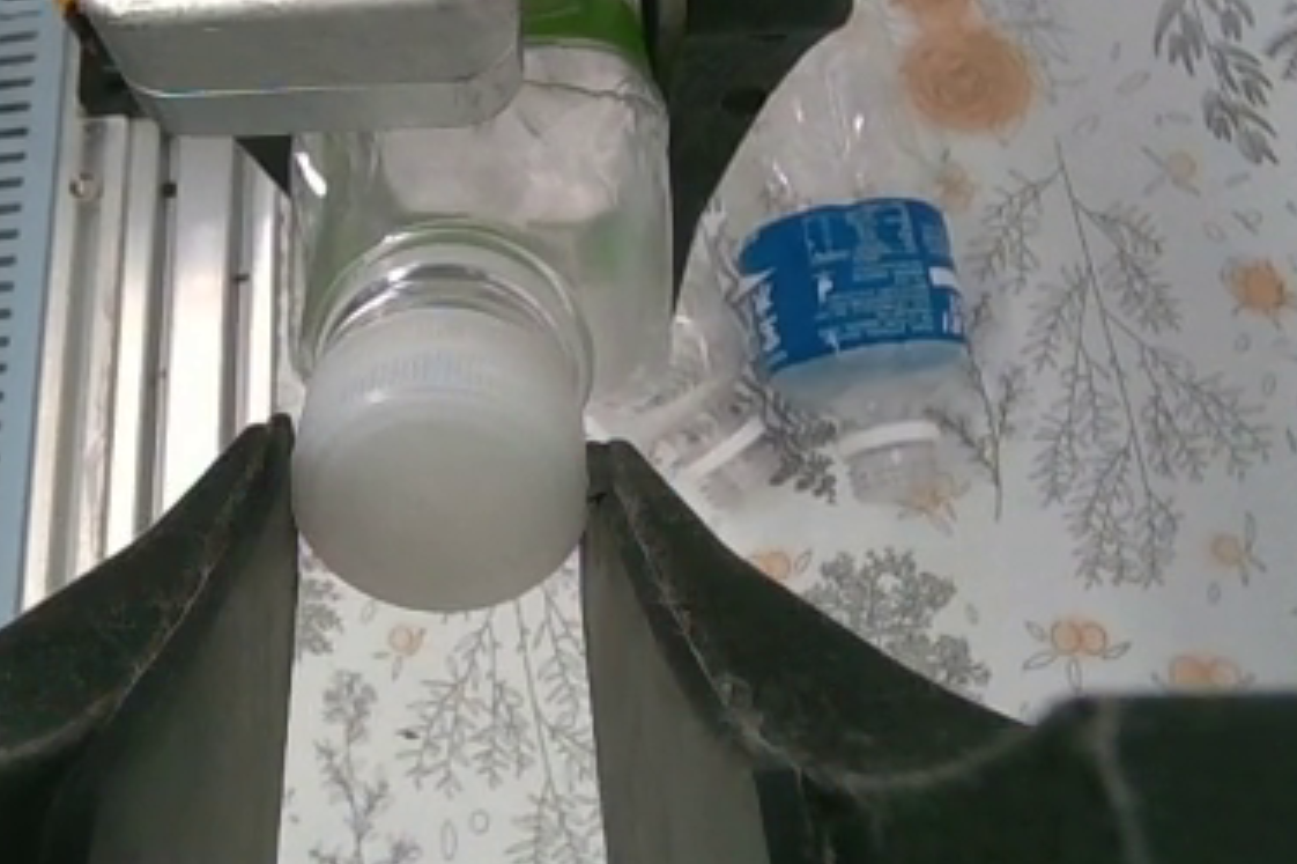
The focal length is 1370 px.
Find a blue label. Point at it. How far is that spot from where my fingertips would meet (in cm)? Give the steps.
Where the fingertips would meet: at (445, 465), depth ≈ 14.9 cm
Blue label: at (851, 275), depth ≈ 41.1 cm
Ahead = object depth − fingertip depth = 41.1 − 14.9 = 26.2 cm
Right of the fingertips ≈ 11.9 cm
Down from the fingertips ≈ -2.3 cm
Straight-line distance = √(ahead² + right² + down²) = √(26.2² + 11.9² + (-2.3)²) = 28.9 cm
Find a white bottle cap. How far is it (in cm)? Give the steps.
Position in the image: (442, 418)
Edges: (438, 310), (438, 608)
Size in the image = 608 − 310 = 298 px
Real size ≈ 3.2 cm
Depth = focal length × real size ÷ size in the image = 1370 × 3.2 ÷ 298 = 14.7 cm
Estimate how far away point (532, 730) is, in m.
0.436
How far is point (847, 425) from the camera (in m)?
0.420
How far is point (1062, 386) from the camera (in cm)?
45.1
